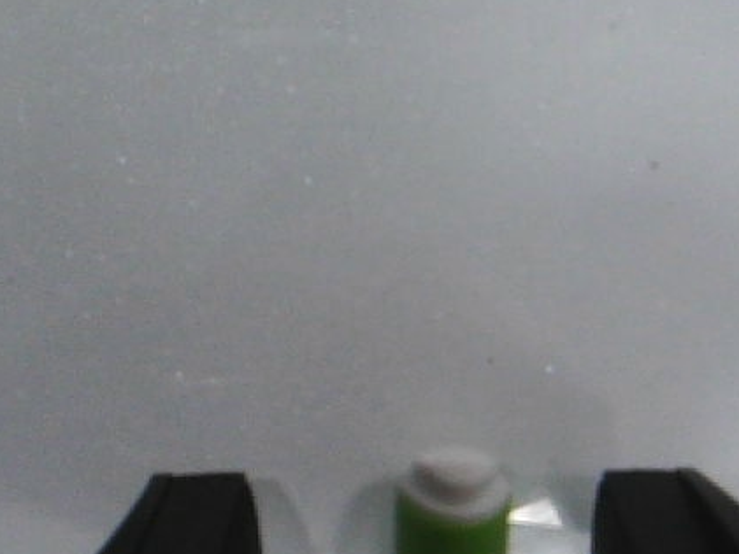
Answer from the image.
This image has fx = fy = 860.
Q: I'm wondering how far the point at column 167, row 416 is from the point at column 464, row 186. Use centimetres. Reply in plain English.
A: Estimated: 5 centimeters.
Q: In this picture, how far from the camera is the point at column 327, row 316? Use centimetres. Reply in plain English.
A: It's about 12 centimeters away.
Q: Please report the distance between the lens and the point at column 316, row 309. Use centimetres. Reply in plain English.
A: That's 12 centimeters.
